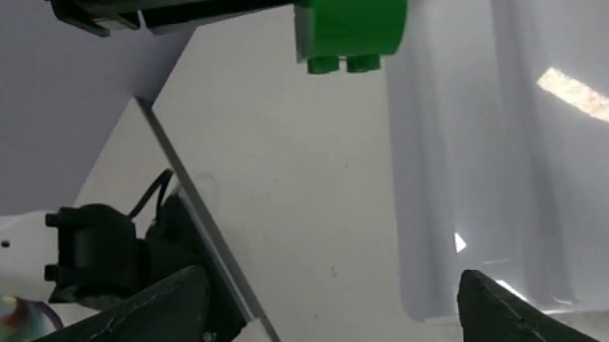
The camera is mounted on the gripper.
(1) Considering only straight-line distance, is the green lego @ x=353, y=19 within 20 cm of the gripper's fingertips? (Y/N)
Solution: Y
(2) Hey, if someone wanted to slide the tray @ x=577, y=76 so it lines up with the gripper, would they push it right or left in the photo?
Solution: left
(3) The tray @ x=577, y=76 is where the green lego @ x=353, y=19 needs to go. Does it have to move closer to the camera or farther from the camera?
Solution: farther
